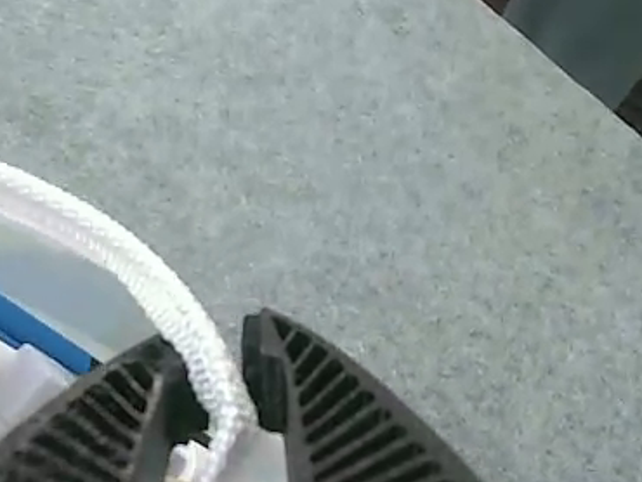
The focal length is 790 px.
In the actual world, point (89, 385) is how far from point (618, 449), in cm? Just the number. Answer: 37.2
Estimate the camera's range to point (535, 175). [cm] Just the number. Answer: 48.2
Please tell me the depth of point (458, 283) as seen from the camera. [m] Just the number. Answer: 0.438
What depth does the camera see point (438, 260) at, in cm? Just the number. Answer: 44.1
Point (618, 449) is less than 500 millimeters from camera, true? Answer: Yep
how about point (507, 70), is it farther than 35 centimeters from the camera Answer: Yep
